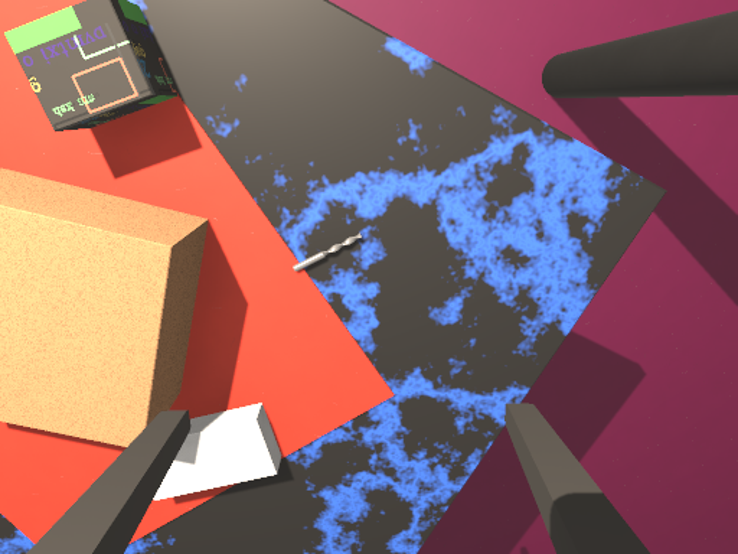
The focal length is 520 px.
* **pixel (392, 170) rearward offset from the box at (91, 64):** 3.0 inches
* **pixel (0, 189) camera depth:** 14.4 inches
* **pixel (372, 90) z-depth:** 15.7 inches
* **pixel (358, 139) distance to camera:** 16.2 inches
* **measured depth of pixel (387, 250):** 17.4 inches
* **sensor-to-pixel (420, 149) distance:** 16.3 inches
* **pixel (500, 139) distance from viewpoint:** 16.2 inches
* **est. distance the box at (91, 64) to pixel (387, 250):** 9.9 inches
